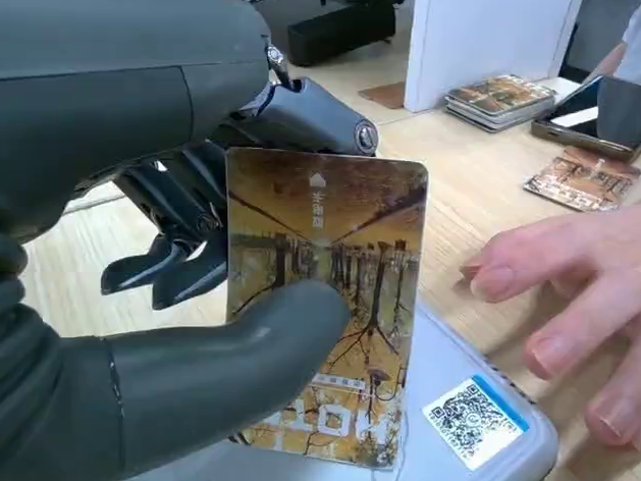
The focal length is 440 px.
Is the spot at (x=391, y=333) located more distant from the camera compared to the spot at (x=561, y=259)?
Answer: nope
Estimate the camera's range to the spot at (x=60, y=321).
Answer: 0.197 metres
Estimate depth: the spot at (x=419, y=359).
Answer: 0.153 metres
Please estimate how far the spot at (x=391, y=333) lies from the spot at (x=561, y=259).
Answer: 0.080 metres
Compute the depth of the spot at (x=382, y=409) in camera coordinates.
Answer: 0.131 metres
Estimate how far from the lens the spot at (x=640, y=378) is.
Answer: 0.142 metres
